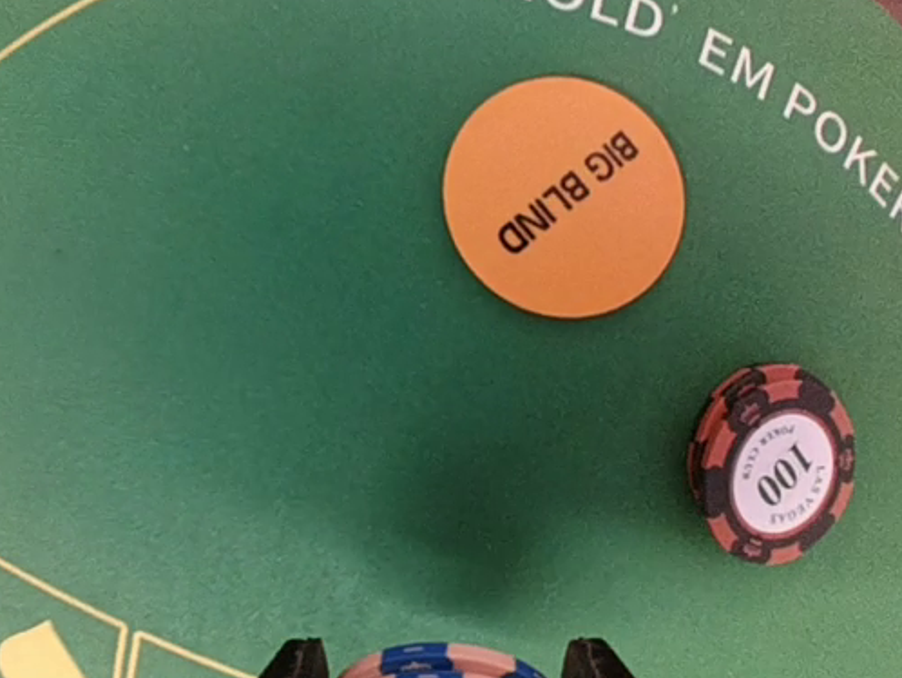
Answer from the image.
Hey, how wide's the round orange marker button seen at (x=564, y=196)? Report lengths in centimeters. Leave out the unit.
4.9
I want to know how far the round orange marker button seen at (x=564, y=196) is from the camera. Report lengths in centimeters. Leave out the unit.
11.7
